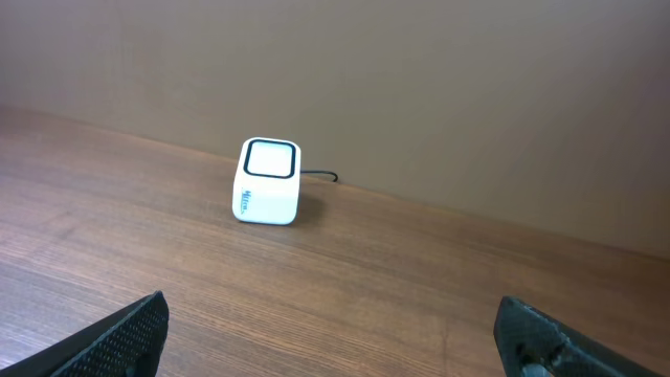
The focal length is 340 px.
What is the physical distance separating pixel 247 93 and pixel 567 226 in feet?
2.017

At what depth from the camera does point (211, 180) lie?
0.574 metres

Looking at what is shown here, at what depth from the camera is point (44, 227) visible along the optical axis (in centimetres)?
40.0

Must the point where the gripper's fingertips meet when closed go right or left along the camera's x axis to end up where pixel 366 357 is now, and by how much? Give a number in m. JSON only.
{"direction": "right", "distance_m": 0.032}

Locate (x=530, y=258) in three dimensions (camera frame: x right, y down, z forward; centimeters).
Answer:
(29.5, 10.5, 50.1)

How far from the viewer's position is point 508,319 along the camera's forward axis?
0.088 meters

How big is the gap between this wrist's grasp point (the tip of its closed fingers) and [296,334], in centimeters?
24.7

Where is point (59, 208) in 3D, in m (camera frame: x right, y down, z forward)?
(-0.356, 0.028, 0.438)

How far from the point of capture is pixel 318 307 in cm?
35.2

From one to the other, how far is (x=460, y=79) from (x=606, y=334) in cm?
38.5

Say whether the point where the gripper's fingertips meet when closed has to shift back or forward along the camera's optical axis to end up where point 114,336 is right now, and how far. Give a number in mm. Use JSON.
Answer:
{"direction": "back", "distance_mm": 23}

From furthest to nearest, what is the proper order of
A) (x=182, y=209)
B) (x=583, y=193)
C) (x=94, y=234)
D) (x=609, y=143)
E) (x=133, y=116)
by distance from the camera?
(x=133, y=116), (x=583, y=193), (x=609, y=143), (x=182, y=209), (x=94, y=234)

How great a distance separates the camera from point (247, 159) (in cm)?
49.1

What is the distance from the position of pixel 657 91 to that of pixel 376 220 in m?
0.441

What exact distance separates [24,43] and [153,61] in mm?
298

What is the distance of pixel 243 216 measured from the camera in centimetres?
47.2

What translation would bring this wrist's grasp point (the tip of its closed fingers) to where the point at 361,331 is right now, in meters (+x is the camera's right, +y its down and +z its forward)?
(0.029, 0.106, 0.237)

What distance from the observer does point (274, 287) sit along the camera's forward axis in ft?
1.208

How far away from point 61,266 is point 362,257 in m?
0.334

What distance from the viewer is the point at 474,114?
54.7cm

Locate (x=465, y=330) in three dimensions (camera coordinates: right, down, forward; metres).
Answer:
(0.139, 0.149, 0.353)

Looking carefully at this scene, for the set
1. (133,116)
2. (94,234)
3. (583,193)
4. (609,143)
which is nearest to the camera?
(94,234)

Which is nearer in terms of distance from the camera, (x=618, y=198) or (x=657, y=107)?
(x=657, y=107)

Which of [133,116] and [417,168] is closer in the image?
[417,168]

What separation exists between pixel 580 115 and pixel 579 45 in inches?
4.04

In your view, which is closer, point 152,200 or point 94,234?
point 94,234

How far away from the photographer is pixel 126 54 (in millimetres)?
647
